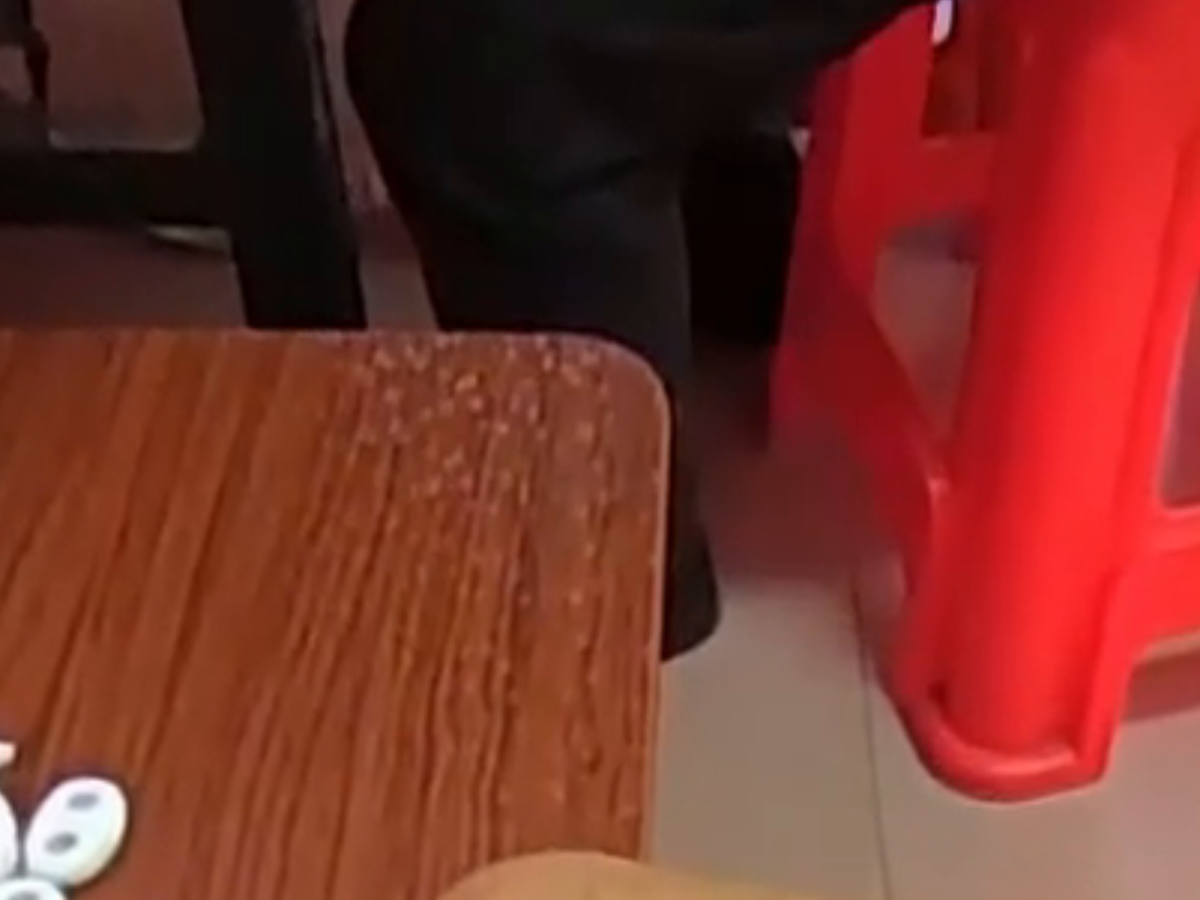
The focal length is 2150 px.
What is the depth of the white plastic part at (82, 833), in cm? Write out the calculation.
Edges: (76, 777), (76, 888)
Actual span ≈ 2.0 cm
Span in the image = 888 - 777 = 111 px
Distance = focal length × actual span / span in the image = 2150 × 2.0 / 111 = 38.7 cm
